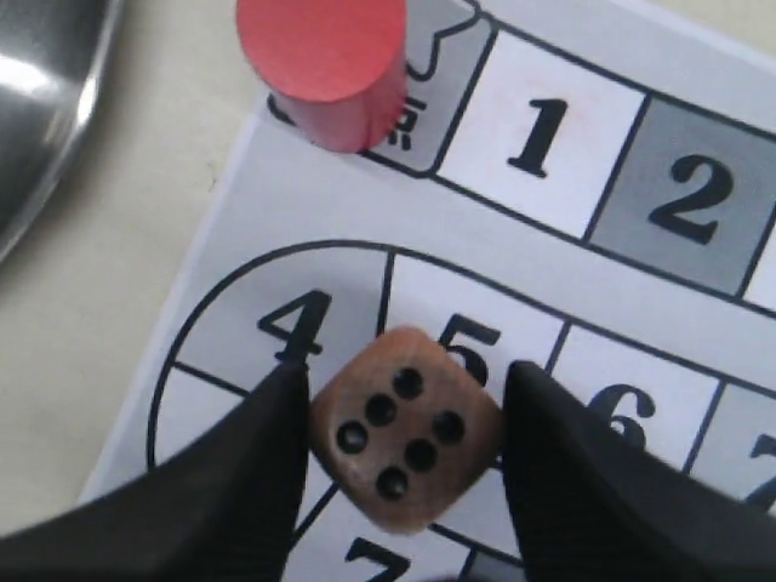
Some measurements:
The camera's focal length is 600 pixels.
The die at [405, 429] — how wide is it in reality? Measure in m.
Around 0.030 m

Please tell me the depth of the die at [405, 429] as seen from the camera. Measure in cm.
Around 10.5 cm

